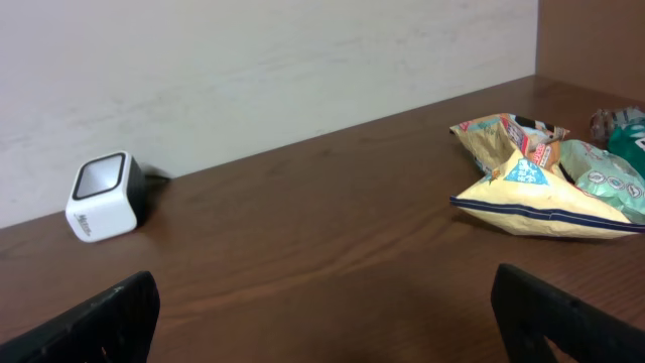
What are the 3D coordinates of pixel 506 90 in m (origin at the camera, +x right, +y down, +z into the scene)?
(0.342, -0.165, 0.594)

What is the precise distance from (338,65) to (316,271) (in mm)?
362

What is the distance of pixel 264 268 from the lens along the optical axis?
0.347 metres

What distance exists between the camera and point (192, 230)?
43.7 cm

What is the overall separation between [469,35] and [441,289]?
1.558 feet

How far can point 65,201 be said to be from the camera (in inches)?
22.66

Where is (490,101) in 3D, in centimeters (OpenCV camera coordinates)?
(29.8, -13.8, 56.8)

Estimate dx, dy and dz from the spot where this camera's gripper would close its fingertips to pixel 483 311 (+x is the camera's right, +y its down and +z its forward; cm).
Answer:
(12.8, 6.7, 15.8)

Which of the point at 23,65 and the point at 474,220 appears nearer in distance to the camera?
the point at 474,220

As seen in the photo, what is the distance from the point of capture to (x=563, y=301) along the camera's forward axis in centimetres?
7.0

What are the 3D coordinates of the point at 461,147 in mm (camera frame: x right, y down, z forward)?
(200, -46, 462)

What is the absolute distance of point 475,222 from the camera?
335 millimetres

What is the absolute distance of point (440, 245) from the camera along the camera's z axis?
12.60 inches

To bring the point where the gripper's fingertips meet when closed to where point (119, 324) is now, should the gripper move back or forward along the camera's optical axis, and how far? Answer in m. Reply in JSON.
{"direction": "back", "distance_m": 0.019}

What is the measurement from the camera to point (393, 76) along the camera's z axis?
573mm

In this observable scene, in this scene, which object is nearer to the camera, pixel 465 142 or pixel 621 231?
pixel 621 231

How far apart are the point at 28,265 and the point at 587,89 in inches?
35.18

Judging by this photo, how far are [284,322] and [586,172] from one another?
306mm

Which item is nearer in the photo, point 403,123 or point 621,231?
point 621,231

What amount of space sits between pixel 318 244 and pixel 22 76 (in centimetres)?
50.7

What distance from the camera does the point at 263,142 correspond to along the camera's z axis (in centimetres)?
59.0

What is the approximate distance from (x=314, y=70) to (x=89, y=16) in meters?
0.335

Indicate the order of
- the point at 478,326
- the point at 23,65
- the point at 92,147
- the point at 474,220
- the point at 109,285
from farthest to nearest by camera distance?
the point at 92,147
the point at 23,65
the point at 109,285
the point at 474,220
the point at 478,326

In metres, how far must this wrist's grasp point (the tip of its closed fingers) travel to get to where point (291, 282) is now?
0.238

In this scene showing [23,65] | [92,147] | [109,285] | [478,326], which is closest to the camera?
[478,326]

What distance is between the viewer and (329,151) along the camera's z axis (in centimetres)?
54.3

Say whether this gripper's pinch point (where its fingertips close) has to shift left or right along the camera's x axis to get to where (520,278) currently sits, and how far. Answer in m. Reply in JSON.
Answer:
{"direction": "right", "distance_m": 0.051}
